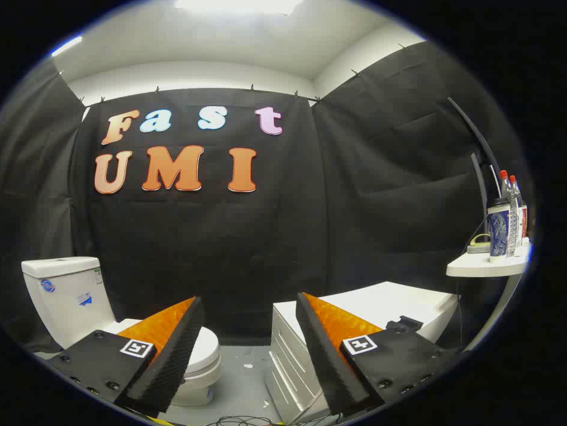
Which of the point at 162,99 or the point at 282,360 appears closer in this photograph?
the point at 282,360

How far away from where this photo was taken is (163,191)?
104.1 centimetres

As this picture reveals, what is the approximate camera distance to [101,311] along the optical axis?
424 millimetres

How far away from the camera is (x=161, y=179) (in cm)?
104.3

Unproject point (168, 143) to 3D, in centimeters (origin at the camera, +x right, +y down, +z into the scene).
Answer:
(-74.6, -55.6, 107.6)

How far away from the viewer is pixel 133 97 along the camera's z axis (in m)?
1.01

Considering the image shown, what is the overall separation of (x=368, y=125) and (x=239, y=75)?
66.65 inches

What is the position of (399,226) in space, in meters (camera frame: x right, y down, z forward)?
(0.639, 0.074, 0.932)

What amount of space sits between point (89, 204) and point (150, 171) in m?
0.58

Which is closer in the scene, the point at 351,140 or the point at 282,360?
the point at 282,360

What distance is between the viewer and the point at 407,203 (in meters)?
0.90

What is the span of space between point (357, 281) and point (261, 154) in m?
1.13

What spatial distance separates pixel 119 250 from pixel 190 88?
5.093 feet

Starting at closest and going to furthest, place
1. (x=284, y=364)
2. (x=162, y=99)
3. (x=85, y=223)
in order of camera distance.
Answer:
(x=284, y=364)
(x=85, y=223)
(x=162, y=99)

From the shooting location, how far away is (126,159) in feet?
3.18

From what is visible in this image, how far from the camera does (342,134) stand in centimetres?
124.0

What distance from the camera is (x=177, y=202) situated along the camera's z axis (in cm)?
106.3
